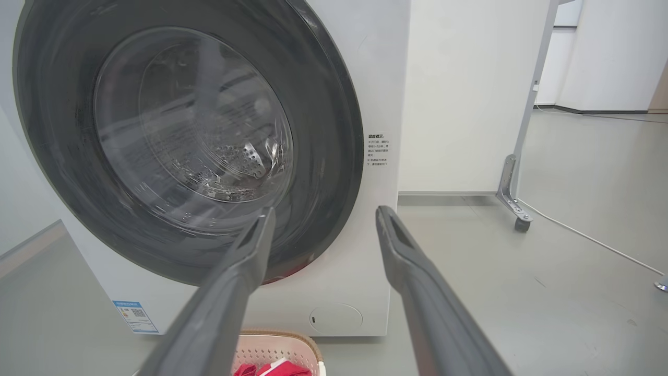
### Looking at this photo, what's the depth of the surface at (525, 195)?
Close to 117.9 centimeters.

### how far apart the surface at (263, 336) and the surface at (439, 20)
99.0 centimeters or so.

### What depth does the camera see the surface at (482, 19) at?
Somewhere near 77.8 centimeters.

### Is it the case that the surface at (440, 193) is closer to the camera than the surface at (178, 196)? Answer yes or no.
No.

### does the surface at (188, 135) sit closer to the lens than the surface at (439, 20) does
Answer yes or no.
Yes.

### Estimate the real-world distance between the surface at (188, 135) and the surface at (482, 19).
92.0 centimeters or so.

